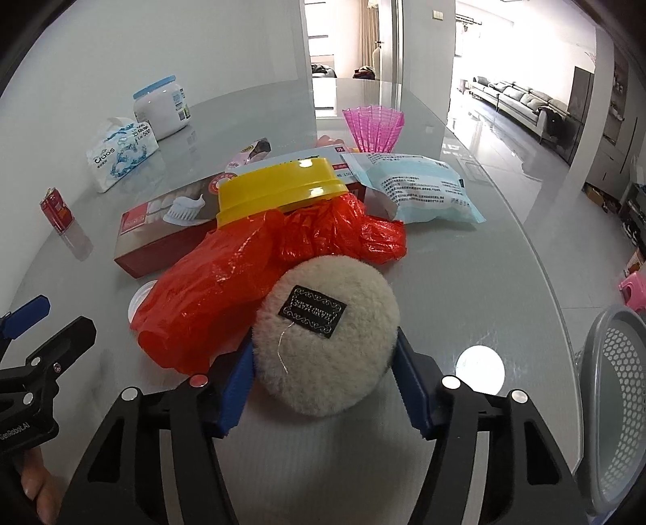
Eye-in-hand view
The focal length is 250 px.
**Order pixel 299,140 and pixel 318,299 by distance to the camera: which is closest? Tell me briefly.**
It looks like pixel 318,299 is nearer.

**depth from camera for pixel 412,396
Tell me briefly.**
The depth is 7.8cm.

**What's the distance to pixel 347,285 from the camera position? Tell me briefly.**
Estimated at 10.8cm.

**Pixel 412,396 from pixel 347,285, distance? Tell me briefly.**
Approximately 5.4cm.

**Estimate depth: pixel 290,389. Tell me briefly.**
Close to 9.3cm.

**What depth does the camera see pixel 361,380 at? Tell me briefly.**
The depth is 9.4cm.

